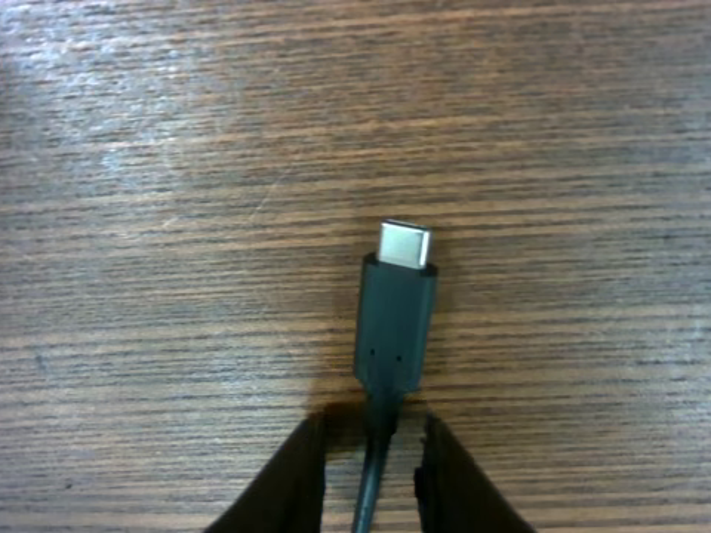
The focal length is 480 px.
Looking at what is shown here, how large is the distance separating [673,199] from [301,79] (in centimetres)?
6.3

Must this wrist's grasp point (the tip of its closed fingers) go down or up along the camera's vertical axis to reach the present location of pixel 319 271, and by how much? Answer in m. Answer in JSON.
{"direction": "up", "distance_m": 0.034}

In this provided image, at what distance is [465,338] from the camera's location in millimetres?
87

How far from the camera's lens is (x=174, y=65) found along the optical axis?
0.242 feet

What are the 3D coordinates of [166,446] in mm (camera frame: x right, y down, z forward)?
(-38, 37, 99)

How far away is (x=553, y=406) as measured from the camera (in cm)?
9.1

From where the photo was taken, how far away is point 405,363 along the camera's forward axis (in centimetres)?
8.2

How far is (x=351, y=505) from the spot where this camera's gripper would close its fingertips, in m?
0.018

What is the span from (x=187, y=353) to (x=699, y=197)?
0.306 feet

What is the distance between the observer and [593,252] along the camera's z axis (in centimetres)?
8.0

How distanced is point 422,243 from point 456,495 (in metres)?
0.037

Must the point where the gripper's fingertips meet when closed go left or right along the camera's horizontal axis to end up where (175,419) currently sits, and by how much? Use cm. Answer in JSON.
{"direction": "left", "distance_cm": 3.9}

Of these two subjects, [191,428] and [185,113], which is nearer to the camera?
[185,113]

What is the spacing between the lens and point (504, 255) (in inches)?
3.19

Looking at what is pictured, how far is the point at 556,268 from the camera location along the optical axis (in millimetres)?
81

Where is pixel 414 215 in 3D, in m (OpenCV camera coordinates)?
(0.010, -0.008, 0.079)

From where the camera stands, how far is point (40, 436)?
0.100m

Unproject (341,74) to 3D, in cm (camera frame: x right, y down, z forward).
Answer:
(-0.2, -2.9, 7.3)

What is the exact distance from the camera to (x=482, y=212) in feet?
0.258

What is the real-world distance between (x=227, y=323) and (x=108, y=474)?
46 millimetres

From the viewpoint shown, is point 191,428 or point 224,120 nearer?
point 224,120

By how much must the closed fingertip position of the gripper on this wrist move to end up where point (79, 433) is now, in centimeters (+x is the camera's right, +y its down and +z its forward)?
(-6.0, -0.1, 0.5)
